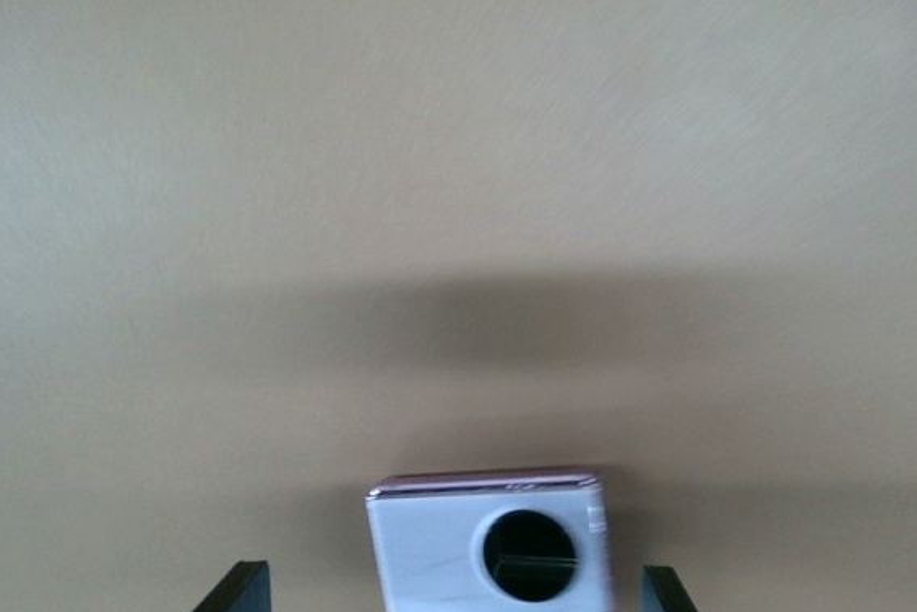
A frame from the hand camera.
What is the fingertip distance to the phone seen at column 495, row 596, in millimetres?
Approx. 39 millimetres

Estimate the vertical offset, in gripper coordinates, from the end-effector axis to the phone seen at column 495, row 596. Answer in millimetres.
Down 21 millimetres

